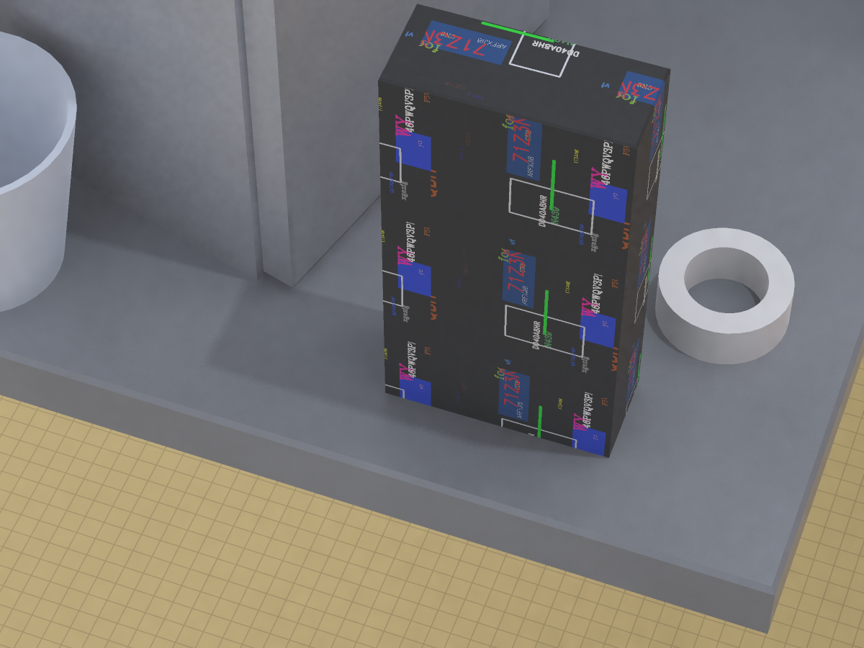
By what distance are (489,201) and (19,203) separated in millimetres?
183

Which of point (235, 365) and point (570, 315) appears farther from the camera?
point (235, 365)

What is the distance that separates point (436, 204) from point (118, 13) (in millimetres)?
147

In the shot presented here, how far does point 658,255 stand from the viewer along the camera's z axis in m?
1.037

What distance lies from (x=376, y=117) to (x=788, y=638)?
1021mm

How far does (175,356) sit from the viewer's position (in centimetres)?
100.6

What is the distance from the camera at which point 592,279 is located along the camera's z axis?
35.46 inches

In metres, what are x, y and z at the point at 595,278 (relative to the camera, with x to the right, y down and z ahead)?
(0.055, -0.015, 0.900)

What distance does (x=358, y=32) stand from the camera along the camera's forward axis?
0.967m

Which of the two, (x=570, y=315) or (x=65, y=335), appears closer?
(x=570, y=315)

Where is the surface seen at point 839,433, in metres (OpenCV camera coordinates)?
(0.314, 0.084, 2.059)

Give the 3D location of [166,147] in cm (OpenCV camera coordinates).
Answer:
(-10.0, -6.6, 100.2)

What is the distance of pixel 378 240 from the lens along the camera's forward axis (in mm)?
1041

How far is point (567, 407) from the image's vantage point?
3.155 ft

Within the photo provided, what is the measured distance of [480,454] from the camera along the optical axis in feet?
3.210

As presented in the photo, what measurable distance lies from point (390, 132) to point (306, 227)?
0.136m

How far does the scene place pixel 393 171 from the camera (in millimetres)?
894

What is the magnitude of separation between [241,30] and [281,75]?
0.022 metres

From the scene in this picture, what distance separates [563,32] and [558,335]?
21.9 centimetres

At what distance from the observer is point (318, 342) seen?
101.0 centimetres
